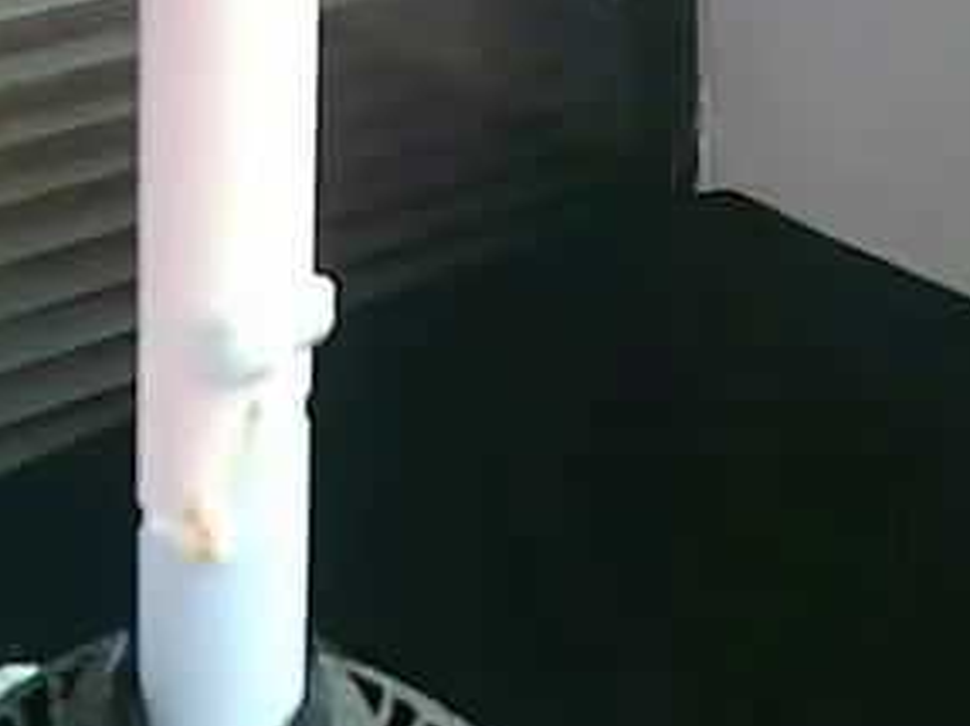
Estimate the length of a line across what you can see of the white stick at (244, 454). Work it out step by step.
Actual size ~ 1.4 cm
Edge pixels: (140, 454), (306, 454)
Apparent size = 306 - 140 = 166 px
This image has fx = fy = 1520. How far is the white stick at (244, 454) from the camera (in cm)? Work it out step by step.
Distance from the camera = focal length * actual size / apparent size = 1520 * 1.4 / 166 = 12.8 cm
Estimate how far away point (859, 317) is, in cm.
68.3
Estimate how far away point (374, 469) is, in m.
0.634
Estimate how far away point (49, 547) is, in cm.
63.8
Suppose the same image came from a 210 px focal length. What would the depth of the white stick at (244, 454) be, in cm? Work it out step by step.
Distance from the camera = focal length * actual size / apparent size = 210 * 1.4 / 166 = 1.8 cm
